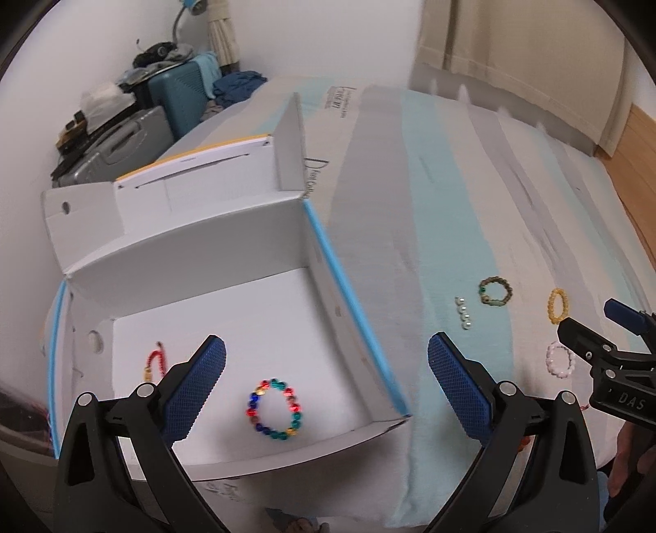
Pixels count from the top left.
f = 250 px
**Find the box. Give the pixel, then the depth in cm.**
[197, 246], 25.7 cm

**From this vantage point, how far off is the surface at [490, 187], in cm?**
50.7

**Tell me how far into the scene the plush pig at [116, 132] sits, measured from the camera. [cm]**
Not in frame

